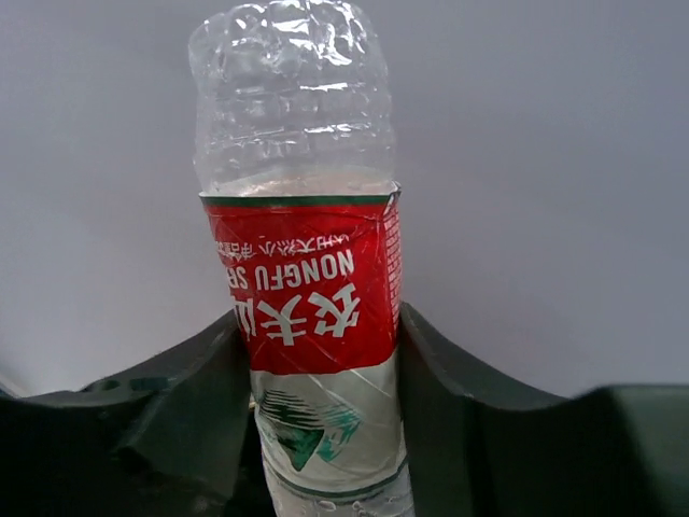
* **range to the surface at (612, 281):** 11.9 inches
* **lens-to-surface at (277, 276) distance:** 4.1 inches
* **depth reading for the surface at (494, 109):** 12.3 inches
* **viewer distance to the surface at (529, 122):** 12.0 inches
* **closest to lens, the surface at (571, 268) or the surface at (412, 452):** the surface at (412, 452)
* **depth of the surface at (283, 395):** 4.5 inches
